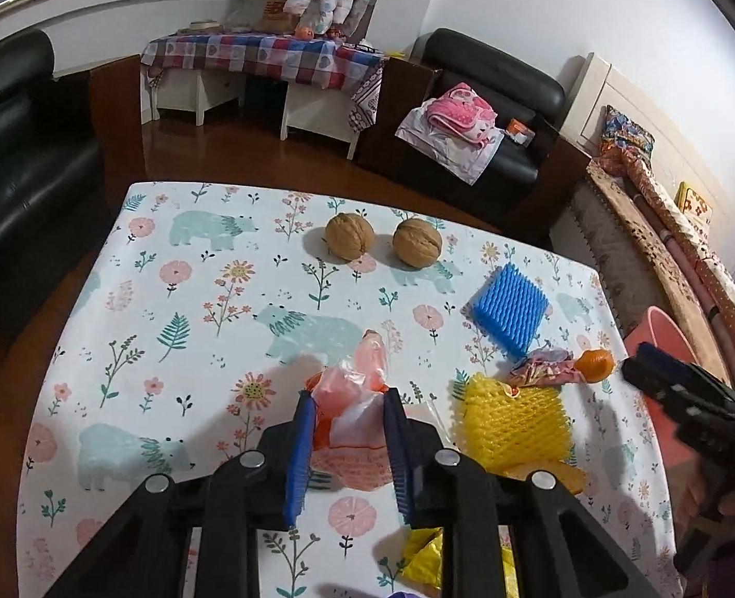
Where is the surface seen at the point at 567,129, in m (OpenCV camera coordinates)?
(1.150, -0.979, 1.371)

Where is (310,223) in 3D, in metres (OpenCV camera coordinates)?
(-0.044, -0.060, 0.244)

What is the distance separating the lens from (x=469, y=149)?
3.658 ft

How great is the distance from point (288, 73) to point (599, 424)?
1508mm

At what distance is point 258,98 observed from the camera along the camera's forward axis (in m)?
1.628

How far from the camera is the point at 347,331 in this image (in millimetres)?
195

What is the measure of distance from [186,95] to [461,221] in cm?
156.5

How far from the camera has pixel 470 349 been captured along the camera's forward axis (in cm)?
21.5

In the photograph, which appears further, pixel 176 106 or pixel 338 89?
pixel 176 106

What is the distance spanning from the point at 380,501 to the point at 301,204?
0.219 metres

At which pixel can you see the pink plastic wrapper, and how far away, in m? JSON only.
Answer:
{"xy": [354, 399], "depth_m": 0.119}

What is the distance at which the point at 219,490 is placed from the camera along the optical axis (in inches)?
2.23

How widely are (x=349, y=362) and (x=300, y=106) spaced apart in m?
1.502

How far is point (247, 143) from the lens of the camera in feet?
4.399

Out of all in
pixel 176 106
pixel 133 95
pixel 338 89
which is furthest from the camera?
pixel 176 106

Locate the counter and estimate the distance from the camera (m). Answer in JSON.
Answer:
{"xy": [188, 300], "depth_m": 0.175}

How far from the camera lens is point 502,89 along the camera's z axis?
4.284 ft

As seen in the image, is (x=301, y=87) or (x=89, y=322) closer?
(x=89, y=322)

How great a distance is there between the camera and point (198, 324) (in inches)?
6.60
